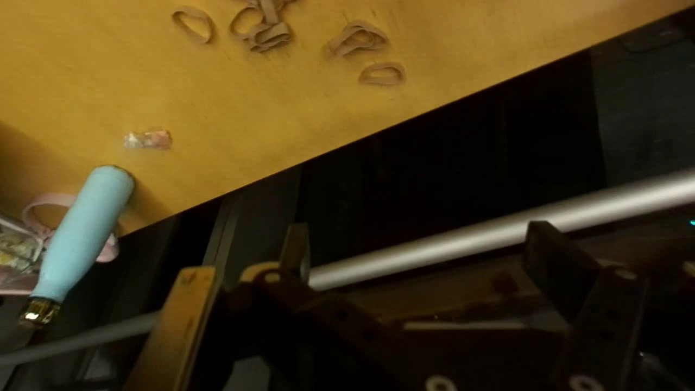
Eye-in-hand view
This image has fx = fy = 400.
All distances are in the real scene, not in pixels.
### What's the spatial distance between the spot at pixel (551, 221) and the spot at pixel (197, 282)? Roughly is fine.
Approximately 0.43 m.

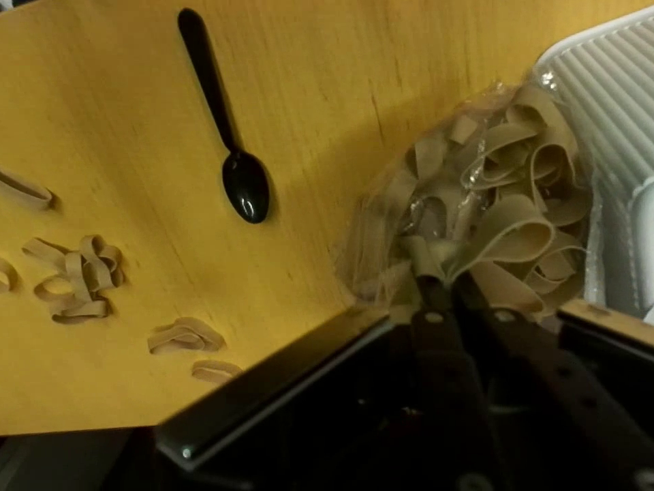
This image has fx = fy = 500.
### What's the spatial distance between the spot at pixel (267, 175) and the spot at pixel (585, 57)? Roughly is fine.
Approximately 0.24 m.

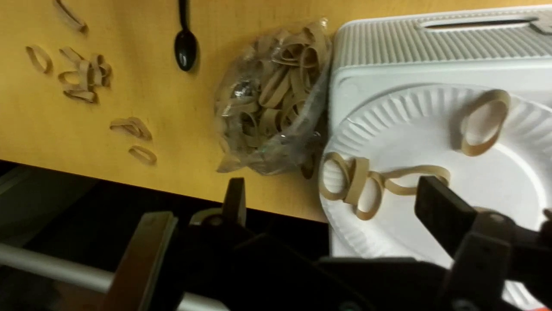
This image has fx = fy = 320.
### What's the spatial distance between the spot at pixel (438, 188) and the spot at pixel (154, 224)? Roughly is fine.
Approximately 0.12 m.

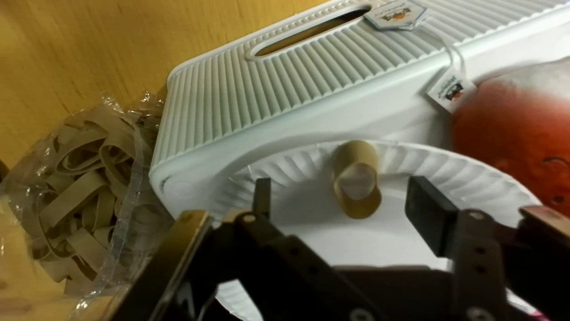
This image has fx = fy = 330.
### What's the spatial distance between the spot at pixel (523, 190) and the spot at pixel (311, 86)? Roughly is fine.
Approximately 0.12 m.

